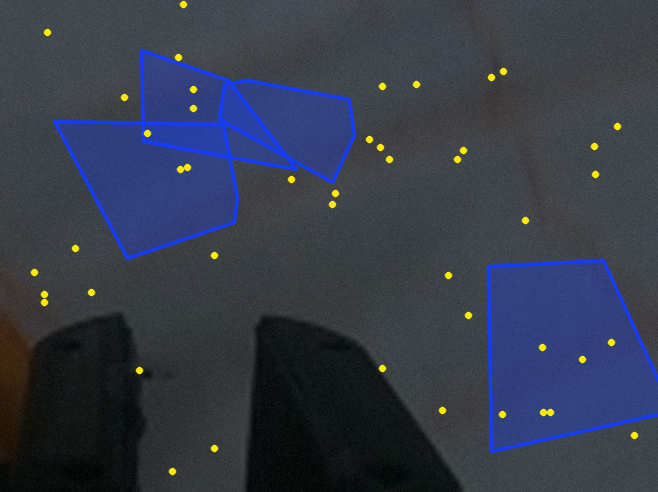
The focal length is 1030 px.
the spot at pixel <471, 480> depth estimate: 142 mm
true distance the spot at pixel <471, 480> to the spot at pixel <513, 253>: 39 mm
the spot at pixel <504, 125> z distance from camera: 180 mm
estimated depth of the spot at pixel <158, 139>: 166 mm
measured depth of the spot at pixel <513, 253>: 165 mm
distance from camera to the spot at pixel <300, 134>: 171 mm
